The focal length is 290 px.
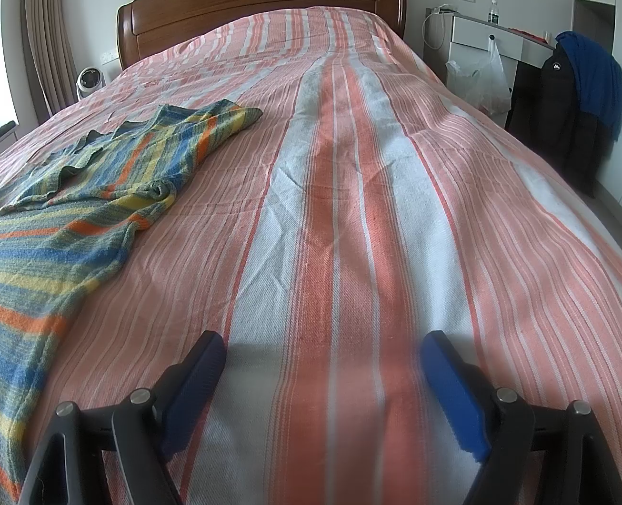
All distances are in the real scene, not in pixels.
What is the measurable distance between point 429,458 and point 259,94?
1.501ft

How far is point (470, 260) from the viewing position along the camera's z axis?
139 mm

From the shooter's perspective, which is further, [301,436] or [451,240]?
[451,240]

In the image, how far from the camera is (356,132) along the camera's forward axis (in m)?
0.265

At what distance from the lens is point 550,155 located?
113.3 cm

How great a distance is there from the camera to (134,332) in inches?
4.71

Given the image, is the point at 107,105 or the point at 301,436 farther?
the point at 107,105

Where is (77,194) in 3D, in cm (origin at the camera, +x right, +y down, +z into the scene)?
(-22.2, -5.4, 20.6)

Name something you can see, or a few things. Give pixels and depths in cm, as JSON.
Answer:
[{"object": "nightstand", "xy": [484, 34], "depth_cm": 92.7}]

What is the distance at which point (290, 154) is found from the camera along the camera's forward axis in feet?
0.779

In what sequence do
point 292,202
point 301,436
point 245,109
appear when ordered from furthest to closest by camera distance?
point 245,109 > point 292,202 > point 301,436

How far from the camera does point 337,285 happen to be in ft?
0.445

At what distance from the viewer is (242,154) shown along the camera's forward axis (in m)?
0.245

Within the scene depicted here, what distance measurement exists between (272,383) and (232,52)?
1.385m

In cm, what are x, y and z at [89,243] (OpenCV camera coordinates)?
(-15.4, -0.6, 15.9)

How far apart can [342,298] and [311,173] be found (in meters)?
0.116

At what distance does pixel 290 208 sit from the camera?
18.2 cm

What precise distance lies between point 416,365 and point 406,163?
165 millimetres
